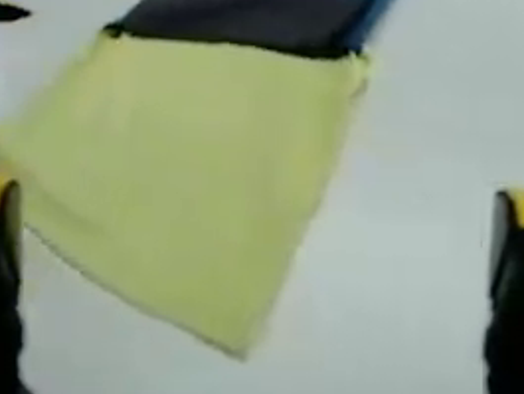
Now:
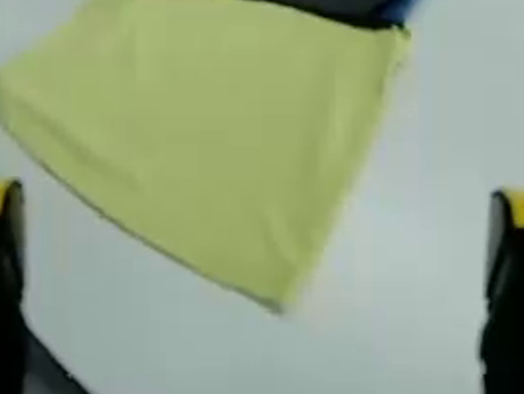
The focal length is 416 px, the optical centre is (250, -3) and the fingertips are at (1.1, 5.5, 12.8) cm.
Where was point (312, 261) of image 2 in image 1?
[271, 300]
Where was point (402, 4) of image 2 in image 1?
[362, 28]
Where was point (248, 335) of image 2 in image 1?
[211, 379]
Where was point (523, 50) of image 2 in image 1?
[492, 55]
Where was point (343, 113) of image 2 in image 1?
[301, 147]
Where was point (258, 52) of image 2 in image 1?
[219, 95]
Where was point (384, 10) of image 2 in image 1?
[344, 37]
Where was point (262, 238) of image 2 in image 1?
[223, 282]
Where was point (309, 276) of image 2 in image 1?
[269, 315]
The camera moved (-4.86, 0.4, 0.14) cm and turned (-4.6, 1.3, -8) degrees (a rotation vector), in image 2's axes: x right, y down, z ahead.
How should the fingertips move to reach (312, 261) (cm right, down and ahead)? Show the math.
In image 1: (271, 300)
Lens distortion: too large to triangulate
Depth: about 18.9 cm
Right of the camera: about 3.3 cm
Down from the camera: about 14.1 cm
From the fingertips = (right, down, depth) - fingertips = (3.3, 14.1, 18.9) - (1.1, 5.5, 12.8) = (2.2, 8.6, 6.1) cm
Between the fingers? no
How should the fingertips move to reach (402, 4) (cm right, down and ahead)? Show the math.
In image 1: (362, 28)
Lens distortion: too large to triangulate
Depth: about 35.5 cm
Right of the camera: about 13.6 cm
Down from the camera: about 0.7 cm
From the fingertips = (right, down, depth) - fingertips = (13.6, 0.7, 35.5) - (1.1, 5.5, 12.8) = (12.5, -4.8, 22.7) cm
Between the fingers? no
